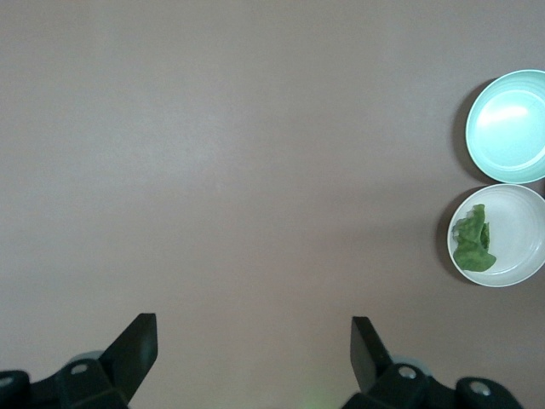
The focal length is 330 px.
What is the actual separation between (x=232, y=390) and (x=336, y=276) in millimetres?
332

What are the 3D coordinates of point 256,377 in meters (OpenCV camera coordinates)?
(-0.039, 0.356, 0.689)

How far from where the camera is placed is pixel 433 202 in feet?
2.060

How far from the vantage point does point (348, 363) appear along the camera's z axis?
679mm

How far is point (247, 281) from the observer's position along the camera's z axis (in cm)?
66.0

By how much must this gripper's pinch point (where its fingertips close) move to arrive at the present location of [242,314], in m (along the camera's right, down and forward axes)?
(-0.057, 0.154, 0.505)

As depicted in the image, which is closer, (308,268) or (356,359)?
(356,359)

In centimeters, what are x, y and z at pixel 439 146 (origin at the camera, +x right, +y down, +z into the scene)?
(30.7, -11.4, 61.3)

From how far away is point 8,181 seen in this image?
64.1cm

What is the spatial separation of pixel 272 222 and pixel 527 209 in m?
0.479

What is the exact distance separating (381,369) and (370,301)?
1.907 feet

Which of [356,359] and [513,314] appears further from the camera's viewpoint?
[513,314]

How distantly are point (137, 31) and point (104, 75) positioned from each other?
0.102m

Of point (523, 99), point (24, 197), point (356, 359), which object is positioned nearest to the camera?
point (356, 359)

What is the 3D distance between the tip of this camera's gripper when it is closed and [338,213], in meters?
0.492

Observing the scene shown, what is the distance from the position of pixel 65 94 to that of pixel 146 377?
0.593m

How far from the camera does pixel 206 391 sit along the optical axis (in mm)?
697

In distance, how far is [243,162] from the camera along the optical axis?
626 mm

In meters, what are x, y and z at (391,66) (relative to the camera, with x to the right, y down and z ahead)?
(0.210, -0.257, 0.594)

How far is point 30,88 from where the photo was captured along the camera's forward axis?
0.615 m

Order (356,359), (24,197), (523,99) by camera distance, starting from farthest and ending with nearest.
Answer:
(24,197) → (523,99) → (356,359)

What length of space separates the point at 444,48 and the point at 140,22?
0.551 meters

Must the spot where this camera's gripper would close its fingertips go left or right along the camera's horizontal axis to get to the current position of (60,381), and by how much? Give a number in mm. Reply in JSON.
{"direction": "left", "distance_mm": 56}

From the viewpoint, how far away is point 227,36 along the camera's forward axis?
59.4cm

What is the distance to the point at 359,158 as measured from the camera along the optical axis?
2.033 ft

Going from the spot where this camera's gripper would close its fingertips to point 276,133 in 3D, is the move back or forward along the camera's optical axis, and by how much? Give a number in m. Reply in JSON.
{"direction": "forward", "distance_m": 0.452}
